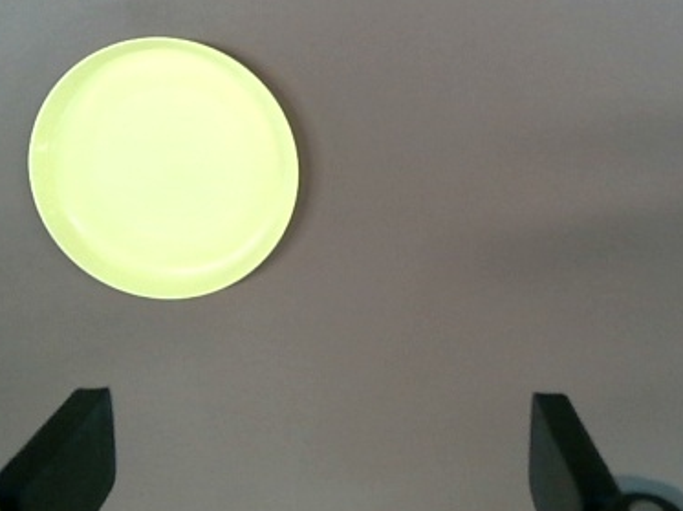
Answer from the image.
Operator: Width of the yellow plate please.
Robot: roughly 18.6 cm
